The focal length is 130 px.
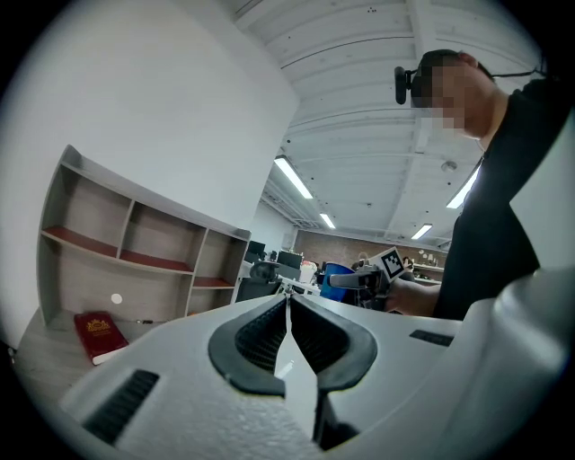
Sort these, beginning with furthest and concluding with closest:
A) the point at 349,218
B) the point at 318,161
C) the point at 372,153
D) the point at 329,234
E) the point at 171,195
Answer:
1. the point at 329,234
2. the point at 349,218
3. the point at 318,161
4. the point at 372,153
5. the point at 171,195

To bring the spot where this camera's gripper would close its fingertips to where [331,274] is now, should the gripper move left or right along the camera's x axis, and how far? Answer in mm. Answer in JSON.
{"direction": "right", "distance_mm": 90}

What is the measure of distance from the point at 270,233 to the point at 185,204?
12.504 ft

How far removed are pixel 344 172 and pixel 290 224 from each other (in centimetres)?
308.4

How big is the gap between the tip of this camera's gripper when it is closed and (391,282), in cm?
26.3

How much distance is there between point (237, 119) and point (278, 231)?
4.048m

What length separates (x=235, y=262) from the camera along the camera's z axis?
0.738 m

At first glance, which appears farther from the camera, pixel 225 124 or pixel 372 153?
pixel 372 153

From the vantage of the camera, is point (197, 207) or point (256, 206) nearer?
point (197, 207)

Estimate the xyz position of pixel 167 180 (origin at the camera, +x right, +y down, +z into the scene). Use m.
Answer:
(-0.528, -0.212, 0.461)

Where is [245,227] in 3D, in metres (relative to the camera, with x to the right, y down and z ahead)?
(-0.282, -0.004, 0.884)

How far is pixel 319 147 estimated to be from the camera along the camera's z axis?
187.3 cm

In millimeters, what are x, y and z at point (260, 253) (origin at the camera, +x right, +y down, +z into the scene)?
(-668, 636, 3304)

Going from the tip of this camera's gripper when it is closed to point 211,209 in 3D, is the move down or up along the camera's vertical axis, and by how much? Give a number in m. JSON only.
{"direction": "up", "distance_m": 0.153}

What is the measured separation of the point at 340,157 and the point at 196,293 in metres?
2.285

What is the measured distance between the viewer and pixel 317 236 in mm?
4932

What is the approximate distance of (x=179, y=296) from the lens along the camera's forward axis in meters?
0.514

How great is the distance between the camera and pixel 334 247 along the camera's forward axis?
461.8 centimetres

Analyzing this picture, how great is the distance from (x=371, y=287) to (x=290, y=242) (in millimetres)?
4533

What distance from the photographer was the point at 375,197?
8.541 feet

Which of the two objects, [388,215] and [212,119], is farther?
[388,215]

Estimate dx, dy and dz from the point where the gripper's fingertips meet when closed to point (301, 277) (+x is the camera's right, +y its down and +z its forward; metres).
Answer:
(0.262, 0.919, 2.487)

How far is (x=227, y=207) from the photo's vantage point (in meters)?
0.751

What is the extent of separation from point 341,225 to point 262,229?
262.8 cm

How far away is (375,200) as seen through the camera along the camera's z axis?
2714 mm

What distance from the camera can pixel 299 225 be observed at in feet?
15.920

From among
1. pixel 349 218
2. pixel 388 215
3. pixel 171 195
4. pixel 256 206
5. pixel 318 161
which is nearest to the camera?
pixel 171 195
